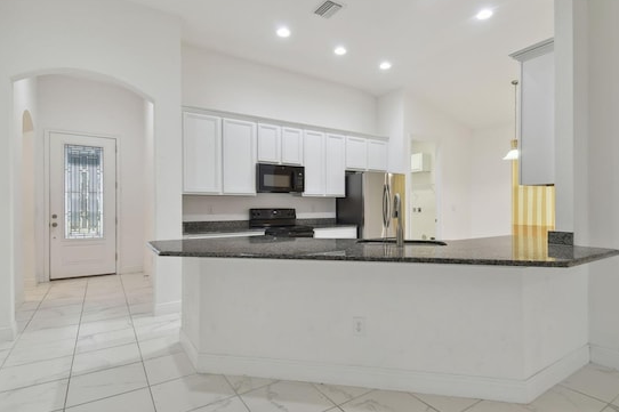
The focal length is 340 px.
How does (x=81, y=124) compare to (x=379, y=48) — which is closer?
(x=379, y=48)

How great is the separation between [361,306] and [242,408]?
859mm

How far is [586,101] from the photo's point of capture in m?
2.33

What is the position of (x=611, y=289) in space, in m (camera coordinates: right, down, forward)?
(2.12, 0.58, 2.27)

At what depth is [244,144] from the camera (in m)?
4.39

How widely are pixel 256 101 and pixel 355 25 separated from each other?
1.72m

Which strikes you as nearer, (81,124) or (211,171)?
(211,171)

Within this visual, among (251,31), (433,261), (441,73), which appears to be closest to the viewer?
(433,261)

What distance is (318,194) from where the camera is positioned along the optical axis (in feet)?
16.6

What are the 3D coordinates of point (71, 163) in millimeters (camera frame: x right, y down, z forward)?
(-3663, -651, 5417)

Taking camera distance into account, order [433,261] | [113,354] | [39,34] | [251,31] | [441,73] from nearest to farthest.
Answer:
1. [433,261]
2. [113,354]
3. [39,34]
4. [251,31]
5. [441,73]

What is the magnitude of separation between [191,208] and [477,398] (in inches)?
146

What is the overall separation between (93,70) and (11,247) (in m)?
1.73

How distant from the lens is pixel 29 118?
448 centimetres

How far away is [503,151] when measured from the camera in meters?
6.39

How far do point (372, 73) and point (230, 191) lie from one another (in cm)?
280

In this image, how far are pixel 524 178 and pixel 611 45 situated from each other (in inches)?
40.8

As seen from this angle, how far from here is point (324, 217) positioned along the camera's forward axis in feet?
18.1

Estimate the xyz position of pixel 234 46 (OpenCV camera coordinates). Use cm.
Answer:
(-94, -203, 437)

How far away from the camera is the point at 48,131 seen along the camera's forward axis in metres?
5.16

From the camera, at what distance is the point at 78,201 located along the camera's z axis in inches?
216

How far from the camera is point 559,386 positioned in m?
2.00

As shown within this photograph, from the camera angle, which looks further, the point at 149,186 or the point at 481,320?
the point at 149,186
